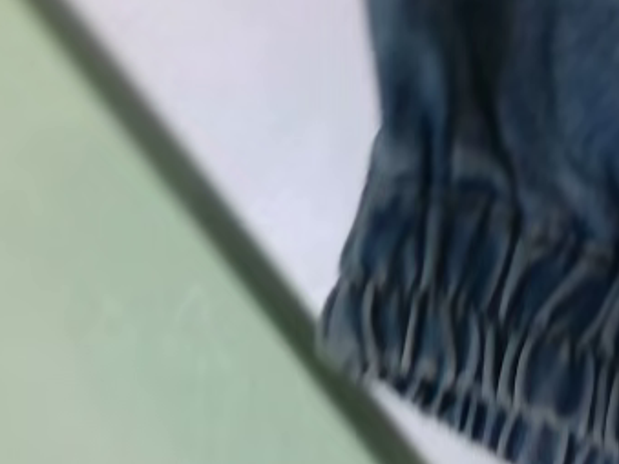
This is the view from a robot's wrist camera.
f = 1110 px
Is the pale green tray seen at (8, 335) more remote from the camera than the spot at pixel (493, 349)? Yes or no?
Yes.

